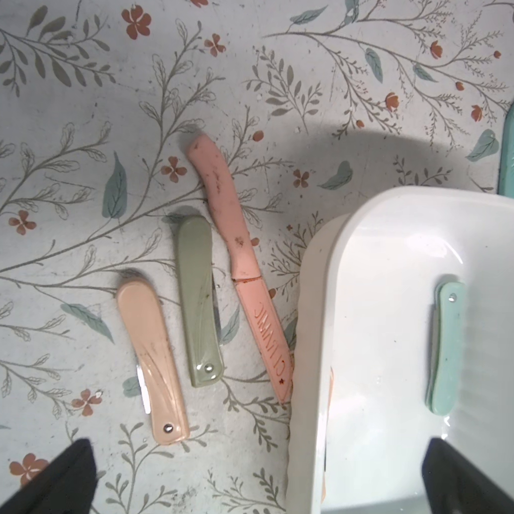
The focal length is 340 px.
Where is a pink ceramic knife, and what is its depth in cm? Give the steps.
Location: (206, 158)
Edges: (198, 136), (291, 388)
Apparent size = sqrt((291 - 198)**2 + (388 - 136)**2) = 269 px
True size ~ 16.6 cm
Depth = focal length * true size / apparent size = 340 * 16.6 / 269 = 21.0 cm
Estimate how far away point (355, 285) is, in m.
0.24
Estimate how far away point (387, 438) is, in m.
0.26
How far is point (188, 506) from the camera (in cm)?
22.3
